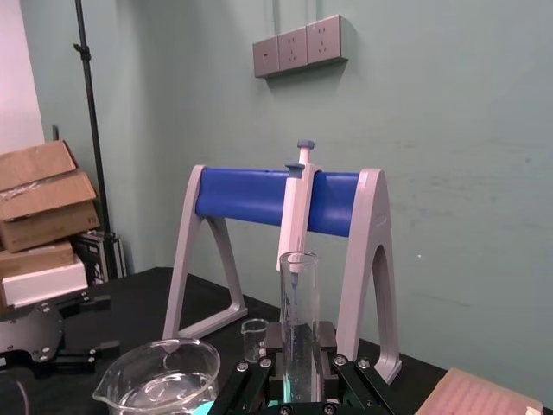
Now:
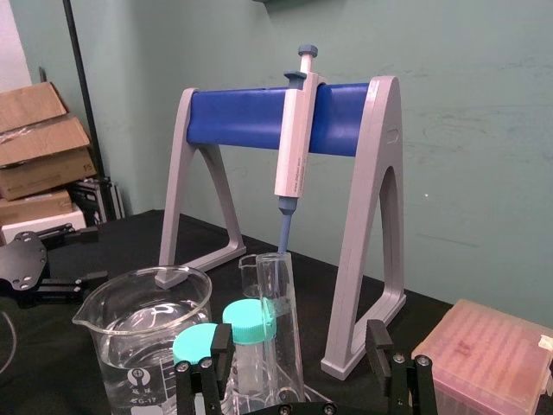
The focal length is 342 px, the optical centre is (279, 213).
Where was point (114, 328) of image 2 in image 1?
[127, 401]
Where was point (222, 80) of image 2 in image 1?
[226, 144]
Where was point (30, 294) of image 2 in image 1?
[47, 364]
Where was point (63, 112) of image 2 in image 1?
[73, 168]
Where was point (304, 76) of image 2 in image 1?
[302, 167]
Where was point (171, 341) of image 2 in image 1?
out of view
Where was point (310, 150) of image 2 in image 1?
[308, 229]
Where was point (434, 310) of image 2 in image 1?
[427, 378]
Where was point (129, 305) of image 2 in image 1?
[141, 376]
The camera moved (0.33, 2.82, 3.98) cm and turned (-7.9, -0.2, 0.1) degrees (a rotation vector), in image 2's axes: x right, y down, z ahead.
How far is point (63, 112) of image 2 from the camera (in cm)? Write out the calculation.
In image 1: (73, 168)
Lens distortion: small
With the camera's turn undone = (73, 168) rotated by (7.9, 0.2, -0.1) degrees = (69, 119)
Disparity in y = 119 − 112 = 7 px, too small to triangulate
Depth by eye ≈ 159.6 cm
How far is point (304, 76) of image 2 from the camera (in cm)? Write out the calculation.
In image 1: (302, 167)
Lens distortion: small
With the camera's turn undone = (302, 167) rotated by (7.9, 0.2, -0.1) degrees = (304, 118)
Disparity in y = 118 − 76 = 42 px
Pixels from centre = 118 − 213 = -95 px
Depth = (focal length × move down − pixels from centre × move ahead) / disparity = (342 × 2.82 − (-95) × 3.98) / 42 = (964.44 − (-378.1)) / 42 = 1342.54 / 42 = 32.0 cm
